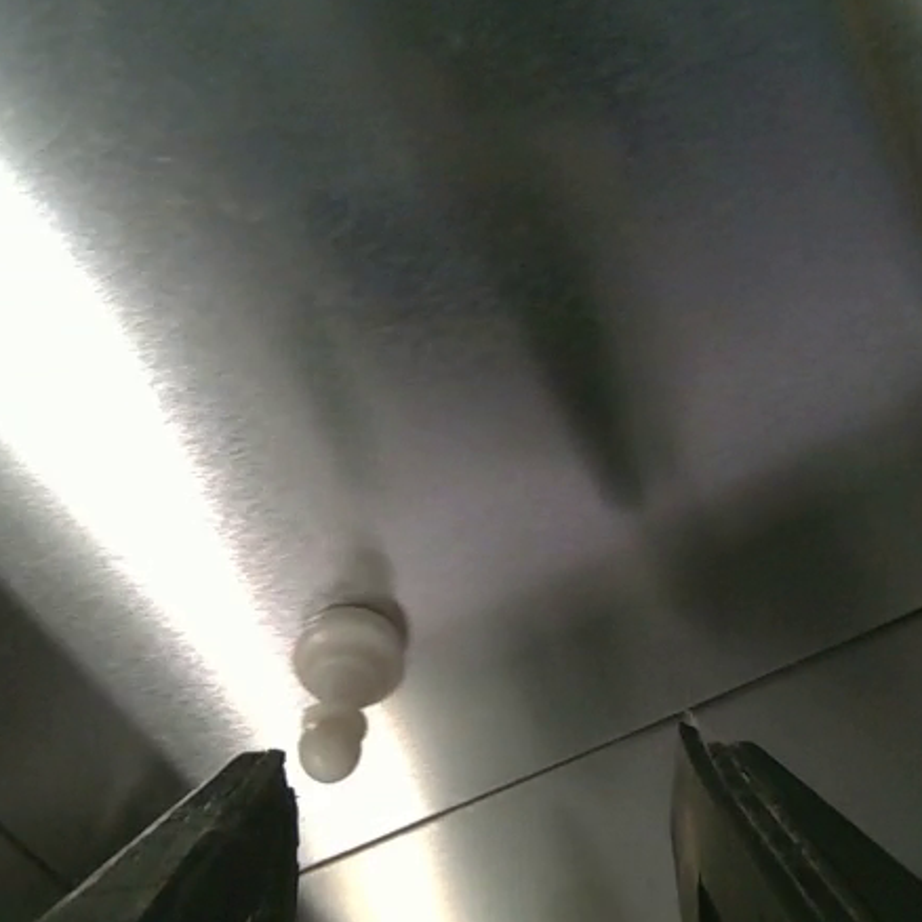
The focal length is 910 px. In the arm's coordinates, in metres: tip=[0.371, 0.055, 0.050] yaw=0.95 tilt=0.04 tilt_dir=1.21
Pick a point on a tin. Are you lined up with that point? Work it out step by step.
Tin: at (853, 281)
Going straight down, the gripper lands at: (496, 592)
Error right in the picture ≈ 0.045 m
Error up in the picture ≈ 0.046 m
Picture right, in the arm's axes = (cos(yaw), sin(yaw)) = (cos(0.95), sin(0.95)) = (0.582, 0.813)
Picture up, in the arm's axes = (-sin(yaw), cos(yaw)) = (-0.813, 0.582)
Move = error right × picture right + error up × picture up = 0.045 × (0.582, 0.813) + 0.046 × (-0.813, 0.582) = (-0.011, 0.063) m
Target = tip + move = (0.371, 0.055) + (-0.011, 0.063) = (0.360, 0.118) m
Distance to move = √((-0.011)² + 0.063²) = 0.064 m
Lined up (within 0.02 m)? 0.064 ≥ 0.02, so no
